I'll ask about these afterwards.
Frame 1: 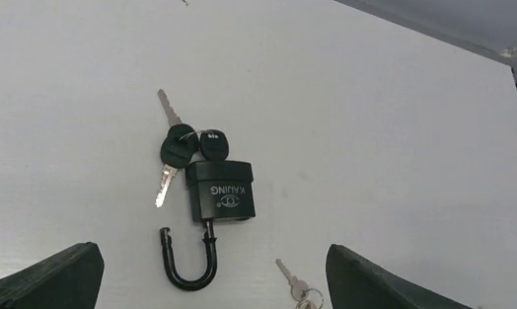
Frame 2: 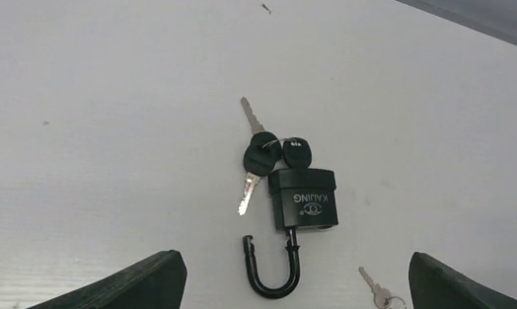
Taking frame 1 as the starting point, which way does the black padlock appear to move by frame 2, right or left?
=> Right.
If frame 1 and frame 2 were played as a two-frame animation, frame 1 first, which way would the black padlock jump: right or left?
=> Right.
